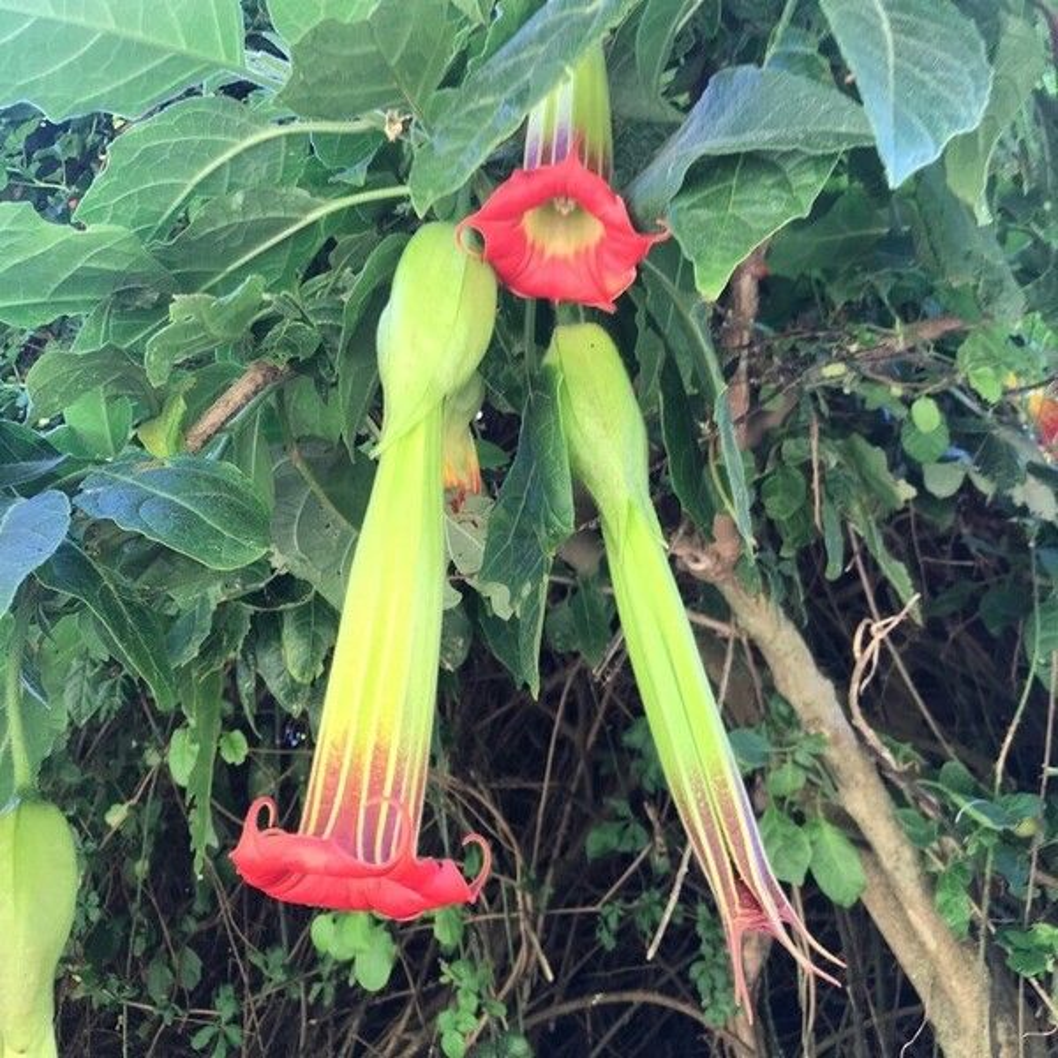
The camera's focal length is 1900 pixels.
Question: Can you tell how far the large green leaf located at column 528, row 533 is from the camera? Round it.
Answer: 0.58 m

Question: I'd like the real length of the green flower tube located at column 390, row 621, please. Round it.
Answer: 0.18 m

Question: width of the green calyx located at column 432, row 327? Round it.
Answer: 0.03 m

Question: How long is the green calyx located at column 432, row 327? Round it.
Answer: 0.06 m

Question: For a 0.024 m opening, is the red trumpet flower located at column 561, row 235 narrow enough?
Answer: No

